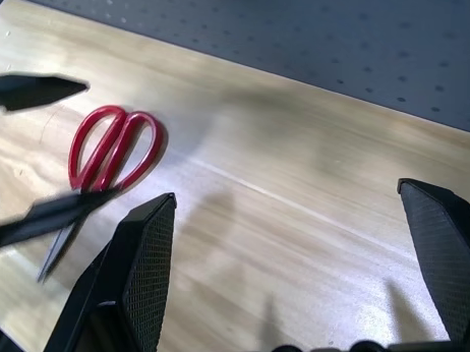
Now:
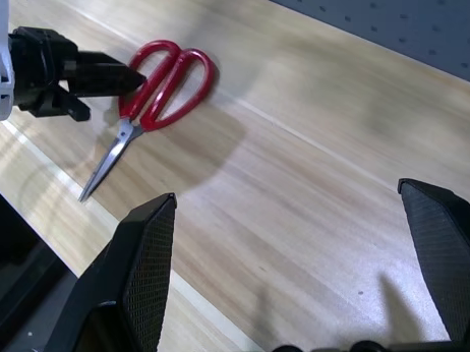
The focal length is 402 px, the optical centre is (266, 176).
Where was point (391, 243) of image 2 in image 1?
[355, 286]
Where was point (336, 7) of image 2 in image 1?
[272, 57]
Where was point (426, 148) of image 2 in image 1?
[377, 184]
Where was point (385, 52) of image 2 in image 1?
[325, 94]
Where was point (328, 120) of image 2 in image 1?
[279, 167]
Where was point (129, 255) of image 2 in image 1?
on the gripper
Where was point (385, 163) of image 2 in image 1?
[339, 204]
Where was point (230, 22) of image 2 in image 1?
[174, 81]
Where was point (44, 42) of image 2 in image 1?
moved
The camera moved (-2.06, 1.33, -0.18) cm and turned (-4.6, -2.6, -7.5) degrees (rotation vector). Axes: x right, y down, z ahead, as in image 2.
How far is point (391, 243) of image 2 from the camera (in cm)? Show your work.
In image 1: (355, 286)
Lens distortion: small
Without the rotation = (355, 286) rotated by (4.6, 2.6, 7.5) degrees = (359, 265)
Shift in x = 359 - 391 = -32 px
Pixels from centre = 359 - 266 = 93 px
Depth = (focal length * move right - pixels from centre * move ahead) / shift = (402 * (-2.06) - 93 * (-0.18)) / (-32) = (-828.12 - (-16.74)) / (-32) = -811.38 / (-32) = 25.4 cm
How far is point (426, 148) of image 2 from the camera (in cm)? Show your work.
In image 1: (377, 184)
Lens distortion: small
Without the rotation = (377, 184) rotated by (4.6, 2.6, 7.5) degrees = (397, 168)
Shift in x = 397 - 426 = -29 px
Pixels from centre = 397 - 266 = 131 px
Depth = (focal length * move right - pixels from centre * move ahead) / shift = (402 * (-2.06) - 131 * (-0.18)) / (-29) = (-828.12 - (-23.58)) / (-29) = -804.54 / (-29) = 27.7 cm
